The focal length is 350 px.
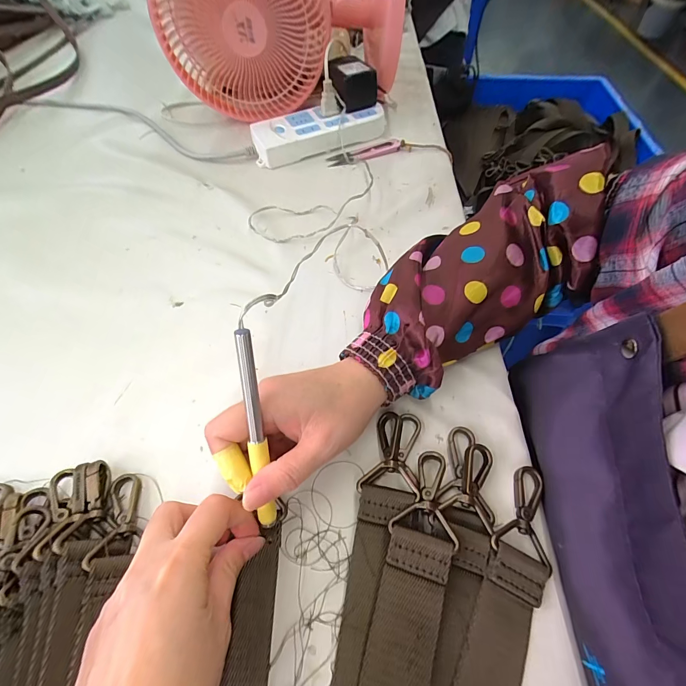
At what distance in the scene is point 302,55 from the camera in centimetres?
46.7

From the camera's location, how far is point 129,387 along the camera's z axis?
0.29m

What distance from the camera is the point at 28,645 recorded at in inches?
7.01

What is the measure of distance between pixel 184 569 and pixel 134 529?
0.08 metres

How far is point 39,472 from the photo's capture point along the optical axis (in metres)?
0.26

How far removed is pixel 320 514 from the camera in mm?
239

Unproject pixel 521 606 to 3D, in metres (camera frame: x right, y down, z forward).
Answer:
(0.105, 0.154, 0.202)

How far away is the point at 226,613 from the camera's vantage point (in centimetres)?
17.9

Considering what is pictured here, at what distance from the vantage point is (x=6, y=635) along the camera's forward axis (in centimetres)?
18.0

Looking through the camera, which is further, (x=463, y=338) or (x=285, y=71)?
(x=285, y=71)

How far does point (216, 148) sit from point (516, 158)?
73.9cm

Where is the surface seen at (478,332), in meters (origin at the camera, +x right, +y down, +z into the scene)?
(0.106, -0.008, 0.271)

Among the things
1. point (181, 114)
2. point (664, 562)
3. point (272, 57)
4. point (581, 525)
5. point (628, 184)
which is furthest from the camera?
point (181, 114)

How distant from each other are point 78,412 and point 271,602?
0.21 meters

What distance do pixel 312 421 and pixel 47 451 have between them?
0.22 metres

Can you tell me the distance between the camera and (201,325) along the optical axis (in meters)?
0.33

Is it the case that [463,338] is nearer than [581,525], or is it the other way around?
[581,525]

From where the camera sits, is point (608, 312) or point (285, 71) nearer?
point (608, 312)

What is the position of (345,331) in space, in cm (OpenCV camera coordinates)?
(0.3, -1.0, 32.2)

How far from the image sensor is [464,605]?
20.3 cm

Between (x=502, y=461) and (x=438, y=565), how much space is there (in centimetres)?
9.0

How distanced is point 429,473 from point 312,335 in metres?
0.15

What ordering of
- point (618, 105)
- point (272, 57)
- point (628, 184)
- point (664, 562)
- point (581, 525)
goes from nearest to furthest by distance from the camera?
point (664, 562)
point (581, 525)
point (628, 184)
point (272, 57)
point (618, 105)
